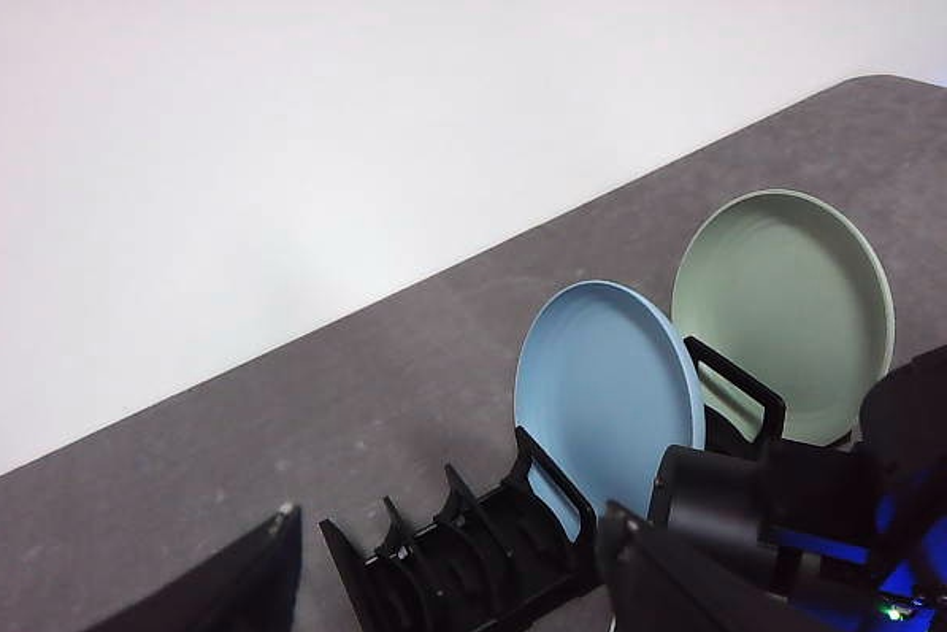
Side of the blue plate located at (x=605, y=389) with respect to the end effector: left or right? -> right
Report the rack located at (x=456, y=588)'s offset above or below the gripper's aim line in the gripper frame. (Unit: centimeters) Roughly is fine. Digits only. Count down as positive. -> 27
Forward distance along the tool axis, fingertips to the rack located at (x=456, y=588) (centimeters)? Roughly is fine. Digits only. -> 35
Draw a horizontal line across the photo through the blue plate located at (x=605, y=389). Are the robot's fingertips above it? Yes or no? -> no
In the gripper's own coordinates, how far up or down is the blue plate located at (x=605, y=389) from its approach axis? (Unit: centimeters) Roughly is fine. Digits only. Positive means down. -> 13
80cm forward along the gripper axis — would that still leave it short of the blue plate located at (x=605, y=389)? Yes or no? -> no
